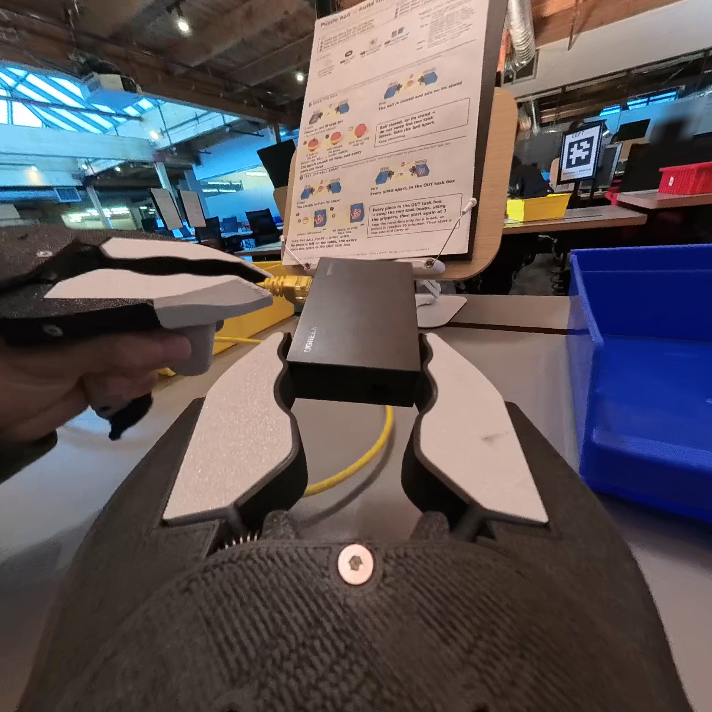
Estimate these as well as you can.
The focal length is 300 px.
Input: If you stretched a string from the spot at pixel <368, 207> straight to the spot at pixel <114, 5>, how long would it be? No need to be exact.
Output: 5.6 meters.
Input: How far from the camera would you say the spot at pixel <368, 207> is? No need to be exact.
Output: 0.4 meters.
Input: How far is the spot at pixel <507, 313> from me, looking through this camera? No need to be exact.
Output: 0.5 meters.
